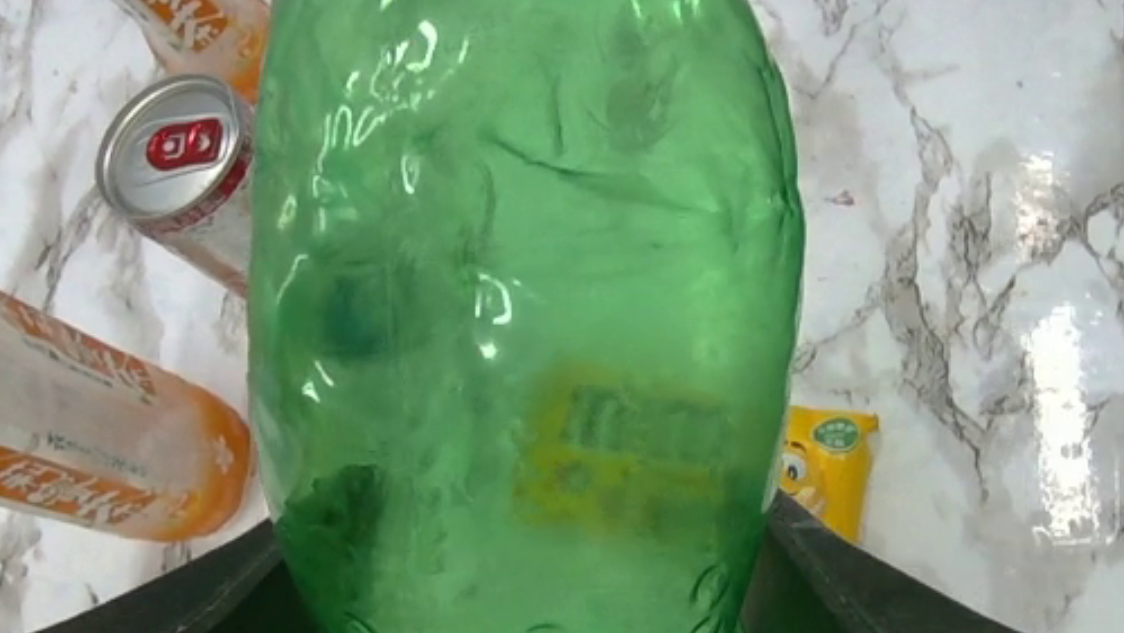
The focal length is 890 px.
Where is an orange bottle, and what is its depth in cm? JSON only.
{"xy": [1, 404], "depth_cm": 25.6}
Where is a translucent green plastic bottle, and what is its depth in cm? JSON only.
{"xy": [530, 224], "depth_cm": 7.5}
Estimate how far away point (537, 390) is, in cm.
7.7
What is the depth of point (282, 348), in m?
0.077
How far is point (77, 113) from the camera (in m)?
0.480
